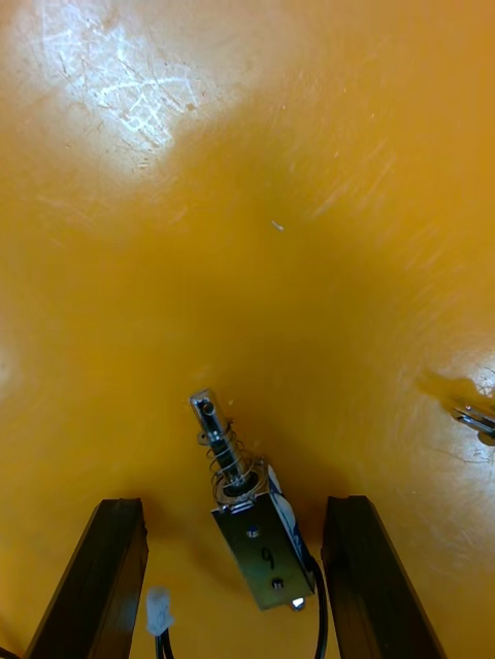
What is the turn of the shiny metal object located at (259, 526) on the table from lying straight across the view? 67 deg
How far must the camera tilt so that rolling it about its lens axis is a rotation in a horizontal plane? 17 deg
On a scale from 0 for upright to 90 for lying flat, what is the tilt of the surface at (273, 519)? 87 deg
